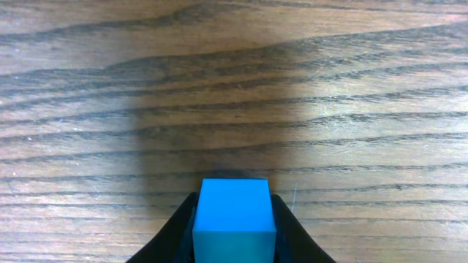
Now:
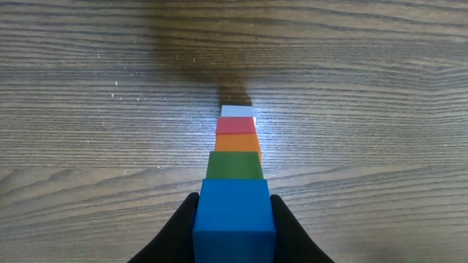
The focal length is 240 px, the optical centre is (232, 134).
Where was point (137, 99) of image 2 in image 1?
out of view
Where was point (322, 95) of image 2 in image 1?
out of view
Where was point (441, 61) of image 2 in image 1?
out of view
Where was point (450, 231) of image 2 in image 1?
out of view
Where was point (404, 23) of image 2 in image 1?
out of view
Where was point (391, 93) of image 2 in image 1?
out of view
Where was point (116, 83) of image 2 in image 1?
out of view
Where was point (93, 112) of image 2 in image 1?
out of view
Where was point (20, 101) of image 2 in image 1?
out of view
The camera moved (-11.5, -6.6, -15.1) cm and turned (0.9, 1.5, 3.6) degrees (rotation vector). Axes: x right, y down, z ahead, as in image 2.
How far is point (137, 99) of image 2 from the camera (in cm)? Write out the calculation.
Same point in image 1: out of view, so can't triangulate
Depth: about 19.6 cm
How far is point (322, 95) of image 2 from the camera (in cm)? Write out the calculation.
Same point in image 1: out of view, so can't triangulate
Depth: about 19.6 cm
